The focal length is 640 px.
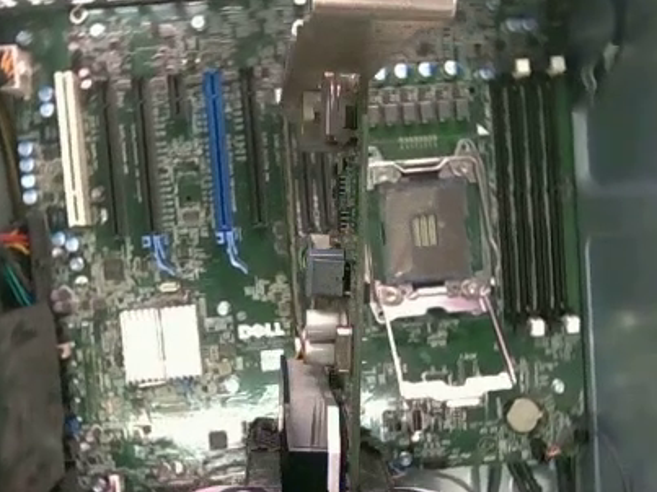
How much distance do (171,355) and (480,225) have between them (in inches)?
7.65

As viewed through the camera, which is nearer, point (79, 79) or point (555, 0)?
point (79, 79)

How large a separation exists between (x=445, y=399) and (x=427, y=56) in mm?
194

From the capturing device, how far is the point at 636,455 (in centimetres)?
34.5

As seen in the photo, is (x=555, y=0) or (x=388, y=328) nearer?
(x=388, y=328)

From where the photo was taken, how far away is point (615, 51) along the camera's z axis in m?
0.338

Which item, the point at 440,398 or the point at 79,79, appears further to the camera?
the point at 79,79

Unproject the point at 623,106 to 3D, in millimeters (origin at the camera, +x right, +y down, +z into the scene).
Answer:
(149, -71, 335)

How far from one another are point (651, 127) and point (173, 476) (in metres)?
0.317

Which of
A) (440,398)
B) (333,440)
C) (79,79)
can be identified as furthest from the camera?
(79,79)

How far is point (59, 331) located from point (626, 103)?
1.088 ft

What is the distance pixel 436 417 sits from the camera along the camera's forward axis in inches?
15.20

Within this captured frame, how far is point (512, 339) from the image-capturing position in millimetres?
387

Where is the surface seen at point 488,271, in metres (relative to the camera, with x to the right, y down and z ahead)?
(0.093, 0.015, 0.384)

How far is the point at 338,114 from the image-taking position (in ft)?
0.455

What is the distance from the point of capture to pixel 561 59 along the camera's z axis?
0.366m

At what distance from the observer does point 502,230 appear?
15.06 inches

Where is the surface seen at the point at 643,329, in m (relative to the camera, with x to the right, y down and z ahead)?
(0.158, 0.042, 0.332)

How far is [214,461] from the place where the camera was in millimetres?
375

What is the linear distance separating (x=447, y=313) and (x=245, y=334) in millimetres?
119

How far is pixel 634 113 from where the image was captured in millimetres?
325

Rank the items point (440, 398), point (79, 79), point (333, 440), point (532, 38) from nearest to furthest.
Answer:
1. point (333, 440)
2. point (440, 398)
3. point (79, 79)
4. point (532, 38)

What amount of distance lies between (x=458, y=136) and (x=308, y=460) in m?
0.286
